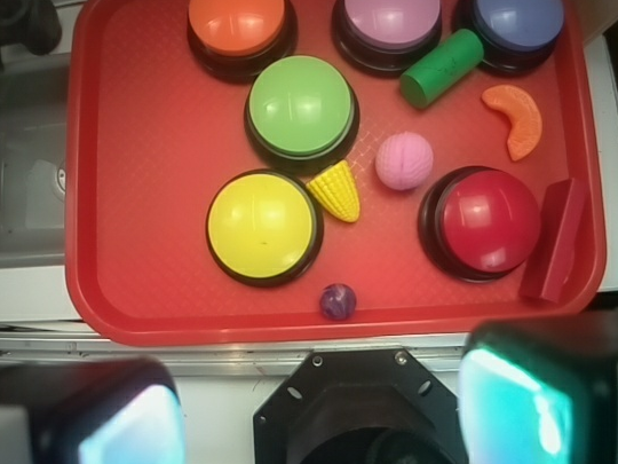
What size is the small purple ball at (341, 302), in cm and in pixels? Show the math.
Actual size ≈ 2.5 cm
Edge pixels: (320, 298), (355, 305)
Size in pixels = √((355 - 320)² + (305 - 298)²) = 36 px
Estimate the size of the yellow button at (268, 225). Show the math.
Actual size ≈ 7.3 cm
Edge pixels: (207, 225), (315, 225)
Size in pixels = 315 - 207 = 108 px
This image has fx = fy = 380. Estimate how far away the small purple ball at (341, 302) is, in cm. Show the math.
Distance = focal length × actual size / size in pixels = 380 × 2.5 / 36 = 26.4 cm
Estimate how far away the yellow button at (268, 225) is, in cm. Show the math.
Distance = focal length × actual size / size in pixels = 380 × 7.3 / 108 = 25.7 cm
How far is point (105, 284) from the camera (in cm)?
28.5
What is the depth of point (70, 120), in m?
0.28
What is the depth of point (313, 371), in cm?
27.2
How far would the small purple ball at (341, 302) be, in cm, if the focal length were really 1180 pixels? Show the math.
Distance = focal length × actual size / size in pixels = 1180 × 2.5 / 36 = 81.9 cm
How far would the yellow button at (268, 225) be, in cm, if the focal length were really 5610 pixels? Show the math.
Distance = focal length × actual size / size in pixels = 5610 × 7.3 / 108 = 379.2 cm
